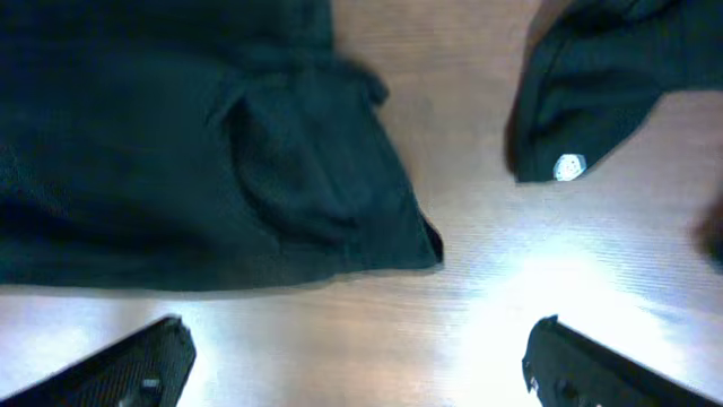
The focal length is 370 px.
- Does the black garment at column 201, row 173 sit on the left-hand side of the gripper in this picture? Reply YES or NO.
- YES
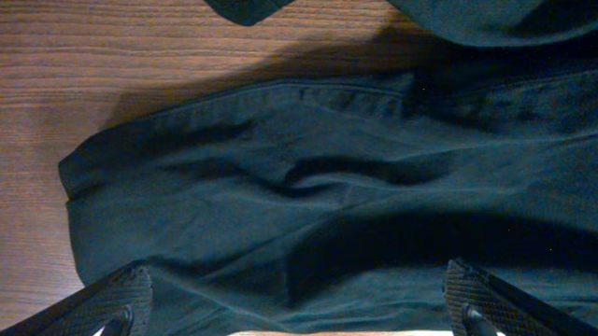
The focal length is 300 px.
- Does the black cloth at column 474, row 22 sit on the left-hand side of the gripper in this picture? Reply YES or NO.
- NO
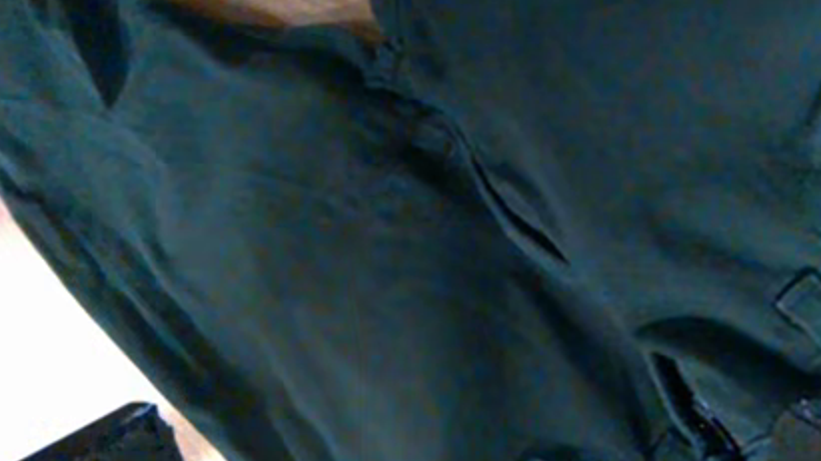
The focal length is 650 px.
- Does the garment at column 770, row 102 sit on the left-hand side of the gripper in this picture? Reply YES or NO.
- NO
